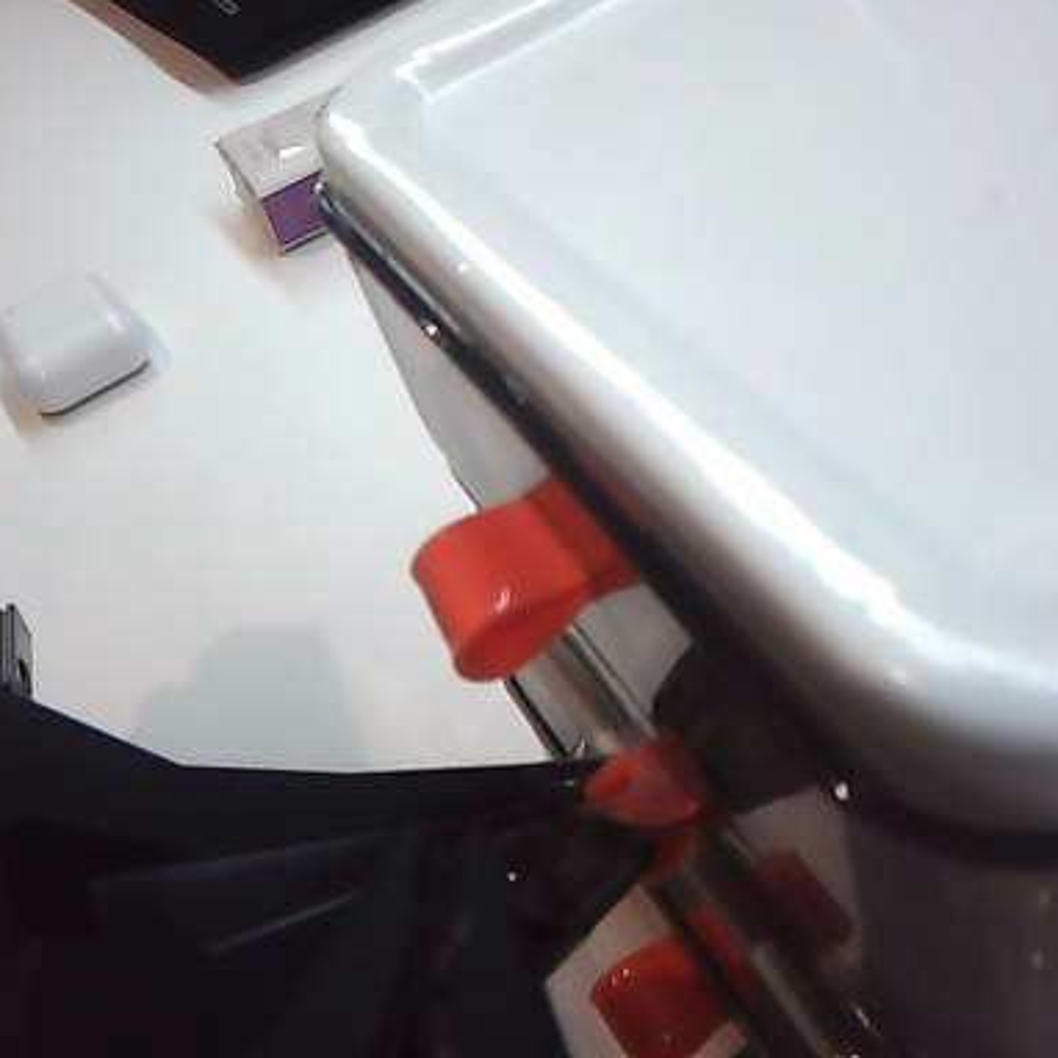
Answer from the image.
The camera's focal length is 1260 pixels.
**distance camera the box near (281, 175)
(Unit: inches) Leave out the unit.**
17.3

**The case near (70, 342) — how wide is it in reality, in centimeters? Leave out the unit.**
4.6

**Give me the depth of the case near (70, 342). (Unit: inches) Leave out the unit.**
15.9

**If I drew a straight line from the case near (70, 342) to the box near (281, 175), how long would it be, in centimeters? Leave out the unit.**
9.1

